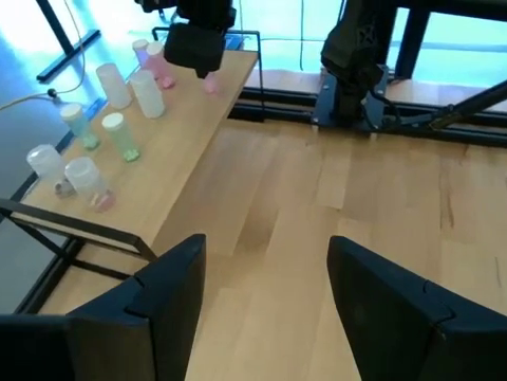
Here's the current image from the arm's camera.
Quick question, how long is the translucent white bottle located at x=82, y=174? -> about 6.6 centimeters
